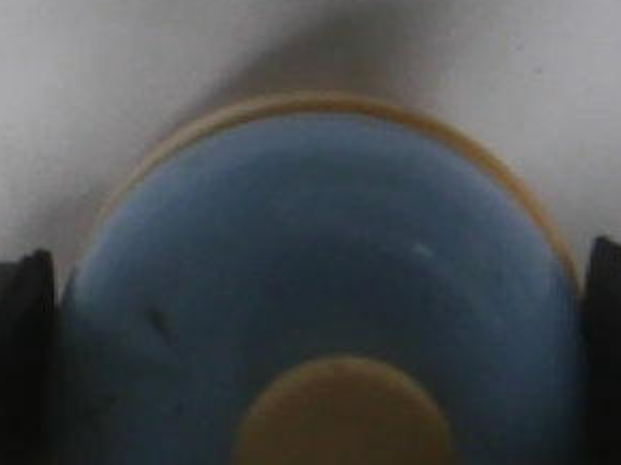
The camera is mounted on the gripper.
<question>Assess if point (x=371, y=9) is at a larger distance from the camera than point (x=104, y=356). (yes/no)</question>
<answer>yes</answer>
